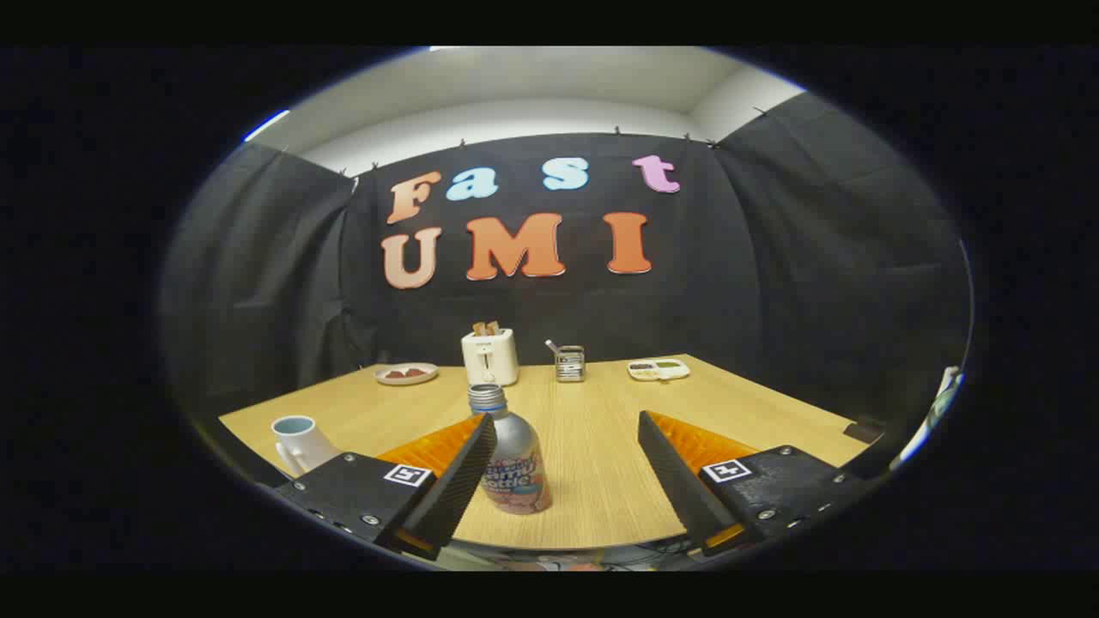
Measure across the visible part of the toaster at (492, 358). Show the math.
Physical size ≈ 13.4 cm
Opposite edges: (463, 362), (516, 355)
Size in pixels = sqrt((516 - 463)^2 + (362 - 355)^2) = 53 px
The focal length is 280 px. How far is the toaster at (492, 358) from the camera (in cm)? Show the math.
Depth = focal length * physical size / size in pixels = 280 * 13.4 / 53 = 70.8 cm
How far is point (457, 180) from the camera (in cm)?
92.3
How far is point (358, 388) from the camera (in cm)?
58.9
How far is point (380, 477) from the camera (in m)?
0.062
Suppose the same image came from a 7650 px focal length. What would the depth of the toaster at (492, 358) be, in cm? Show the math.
Depth = focal length * physical size / size in pixels = 7650 * 13.4 / 53 = 1934.2 cm
